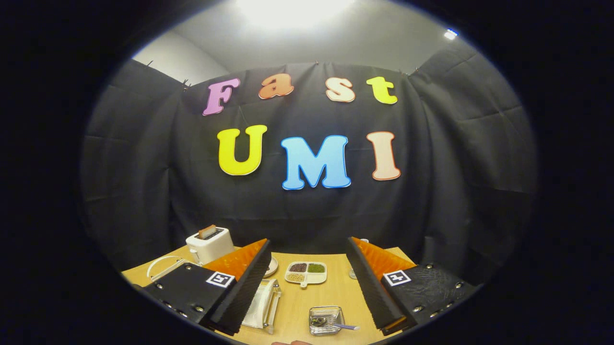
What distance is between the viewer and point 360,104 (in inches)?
30.31

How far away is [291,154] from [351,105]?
18.02 inches

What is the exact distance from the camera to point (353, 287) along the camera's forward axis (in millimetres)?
399

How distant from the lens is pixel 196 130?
2.434 feet

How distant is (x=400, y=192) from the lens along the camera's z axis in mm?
736

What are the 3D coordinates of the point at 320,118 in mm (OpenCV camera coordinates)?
(44, -362, 769)

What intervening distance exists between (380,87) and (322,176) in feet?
2.49

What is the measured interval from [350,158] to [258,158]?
464 millimetres

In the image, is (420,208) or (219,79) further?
(219,79)

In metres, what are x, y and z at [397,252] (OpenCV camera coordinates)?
(0.413, 0.409, 0.591)

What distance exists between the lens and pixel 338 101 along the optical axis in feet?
2.53

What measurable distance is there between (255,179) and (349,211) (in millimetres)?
508

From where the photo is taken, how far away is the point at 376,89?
30.40 inches

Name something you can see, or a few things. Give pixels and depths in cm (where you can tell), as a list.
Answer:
- square black-and-white marker tag [220,279]: 6.1 cm
- dish rack [271,306]
- white toaster [209,245]: 44.1 cm
- divided white tray [305,273]: 48.8 cm
- small metal basket [326,319]
- wooden table [302,299]

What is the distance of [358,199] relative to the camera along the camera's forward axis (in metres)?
0.76

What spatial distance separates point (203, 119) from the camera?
0.75 m
